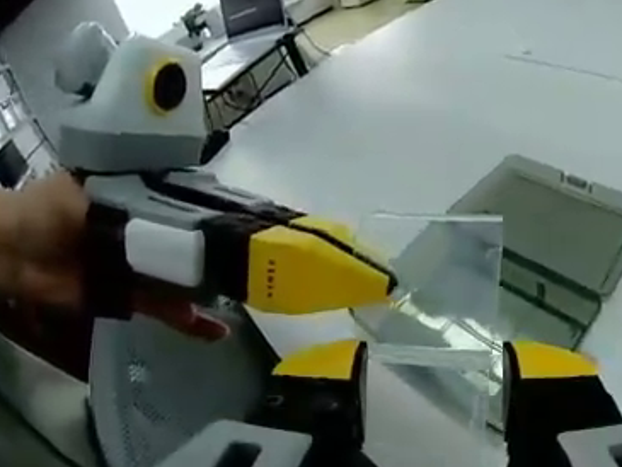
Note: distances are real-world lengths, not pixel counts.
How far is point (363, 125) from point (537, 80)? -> It's about 28.6 cm.
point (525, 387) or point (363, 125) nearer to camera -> That's point (525, 387).
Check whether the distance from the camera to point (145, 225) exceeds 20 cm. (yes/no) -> no
